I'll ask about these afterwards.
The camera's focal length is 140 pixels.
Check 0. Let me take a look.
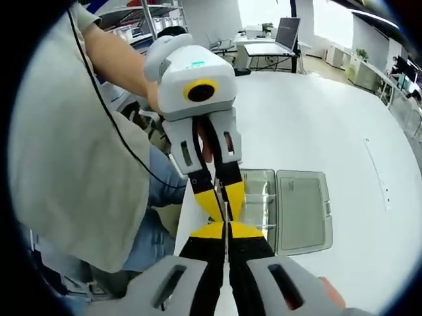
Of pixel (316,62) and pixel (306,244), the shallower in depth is pixel (306,244).
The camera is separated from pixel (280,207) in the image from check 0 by 23.4 centimetres.
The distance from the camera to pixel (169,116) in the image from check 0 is 12.6 centimetres.
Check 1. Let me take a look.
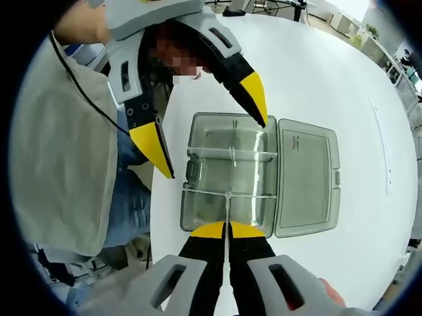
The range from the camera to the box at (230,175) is 21.2 centimetres.
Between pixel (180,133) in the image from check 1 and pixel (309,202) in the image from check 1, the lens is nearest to pixel (309,202) in the image from check 1.
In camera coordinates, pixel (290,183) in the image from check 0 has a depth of 25.4 centimetres.
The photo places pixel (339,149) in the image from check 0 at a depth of 29.7 centimetres.
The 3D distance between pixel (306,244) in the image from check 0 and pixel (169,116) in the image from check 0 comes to 29.4 centimetres.
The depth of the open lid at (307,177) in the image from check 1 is 18.2 centimetres.
